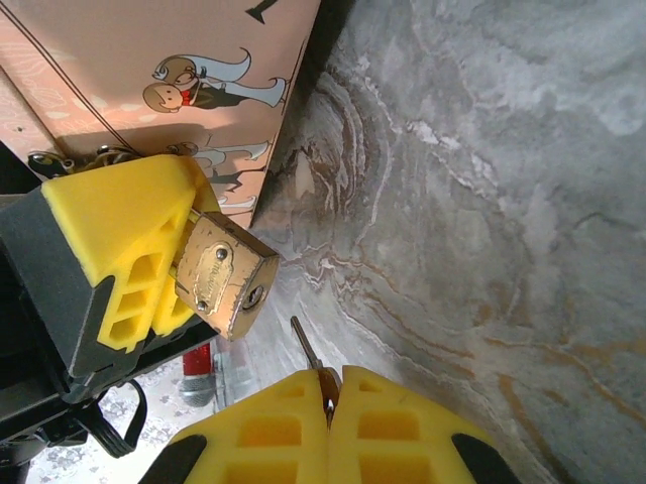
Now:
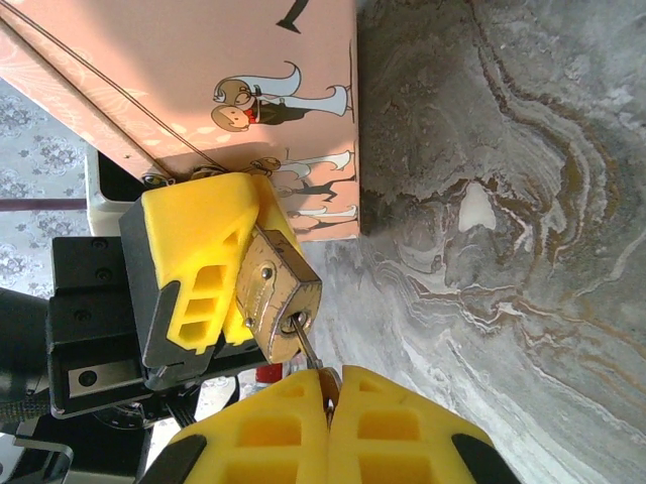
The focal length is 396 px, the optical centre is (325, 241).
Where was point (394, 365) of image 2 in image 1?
[273, 334]
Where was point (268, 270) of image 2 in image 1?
moved
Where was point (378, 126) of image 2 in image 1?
hidden
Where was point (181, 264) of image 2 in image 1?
moved
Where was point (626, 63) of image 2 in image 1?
[364, 33]
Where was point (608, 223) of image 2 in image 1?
[367, 175]
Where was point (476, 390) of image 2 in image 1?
[317, 343]
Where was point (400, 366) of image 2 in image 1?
[277, 334]
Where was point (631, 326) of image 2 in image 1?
[384, 262]
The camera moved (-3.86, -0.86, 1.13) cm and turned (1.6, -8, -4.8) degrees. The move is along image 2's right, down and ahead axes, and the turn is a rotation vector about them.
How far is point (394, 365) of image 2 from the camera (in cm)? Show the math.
Same point in image 1: (273, 334)
Lens distortion: small
With the camera's turn undone = (273, 334) rotated by (-1.6, 8, 4.8) degrees = (320, 342)
Shift in x = 320 - 394 = -74 px
Pixels from centre = 320 - 325 = -5 px
Depth = (focal length * move right - pixels from centre * move ahead) / shift = (396 * (-3.86) - (-5) * 1.13) / (-74) = (-1528.56 - (-5.65)) / (-74) = -1522.91 / (-74) = 20.6 cm
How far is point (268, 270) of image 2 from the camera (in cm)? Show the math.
Same point in image 1: it moved, so can't triangulate
Depth ~ 10.1 cm
